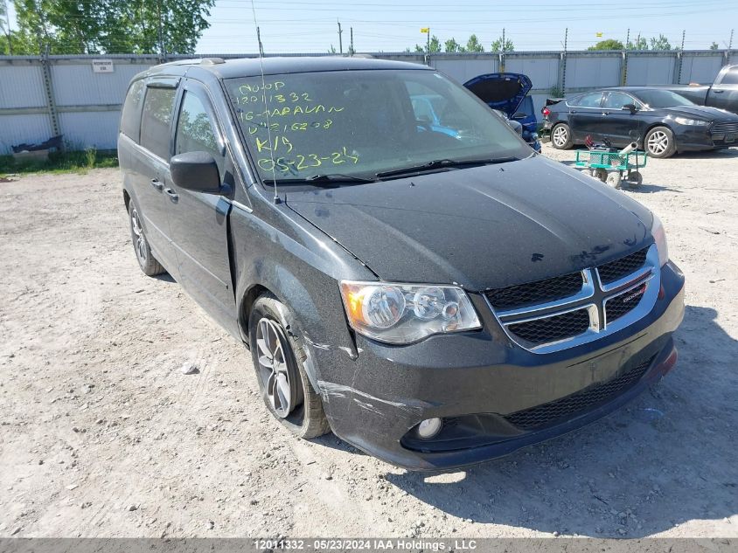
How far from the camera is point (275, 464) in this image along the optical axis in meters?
3.06

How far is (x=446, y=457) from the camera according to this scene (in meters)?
2.45

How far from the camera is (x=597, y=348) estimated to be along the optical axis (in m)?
2.54

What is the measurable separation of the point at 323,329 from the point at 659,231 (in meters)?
1.86

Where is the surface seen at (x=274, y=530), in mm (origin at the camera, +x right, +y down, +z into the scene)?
(-410, 1098, 2610)

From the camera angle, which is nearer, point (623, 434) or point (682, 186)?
point (623, 434)

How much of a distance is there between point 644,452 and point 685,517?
1.50 ft

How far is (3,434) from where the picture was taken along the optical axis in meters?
3.45

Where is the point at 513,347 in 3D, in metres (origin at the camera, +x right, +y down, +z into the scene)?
(0.58, 0.28, 2.40)

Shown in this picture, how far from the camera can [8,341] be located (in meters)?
4.69

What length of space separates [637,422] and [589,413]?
0.73 meters

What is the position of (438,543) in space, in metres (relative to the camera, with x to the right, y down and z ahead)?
(0.29, 1.11, 2.50)

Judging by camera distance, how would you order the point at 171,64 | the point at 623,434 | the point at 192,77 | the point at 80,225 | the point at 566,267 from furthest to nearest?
the point at 80,225, the point at 171,64, the point at 192,77, the point at 623,434, the point at 566,267

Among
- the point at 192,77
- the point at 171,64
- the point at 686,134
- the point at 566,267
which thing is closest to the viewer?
the point at 566,267

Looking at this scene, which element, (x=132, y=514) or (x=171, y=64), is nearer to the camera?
(x=132, y=514)

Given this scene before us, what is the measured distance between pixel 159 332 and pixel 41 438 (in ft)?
4.75

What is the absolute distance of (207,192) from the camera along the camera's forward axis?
337 cm

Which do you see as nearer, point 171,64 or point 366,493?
point 366,493

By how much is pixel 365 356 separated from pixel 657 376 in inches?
61.0

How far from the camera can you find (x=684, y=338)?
4123 millimetres

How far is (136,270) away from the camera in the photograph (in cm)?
626

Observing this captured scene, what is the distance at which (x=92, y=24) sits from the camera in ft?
119

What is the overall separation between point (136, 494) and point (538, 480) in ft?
6.25
